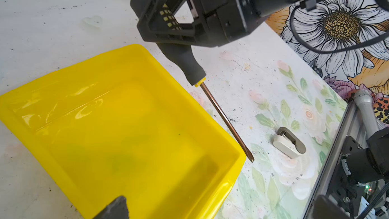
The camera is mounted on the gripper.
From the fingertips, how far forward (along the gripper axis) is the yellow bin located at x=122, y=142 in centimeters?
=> 17.0 centimeters
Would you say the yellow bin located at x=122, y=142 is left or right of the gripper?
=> left
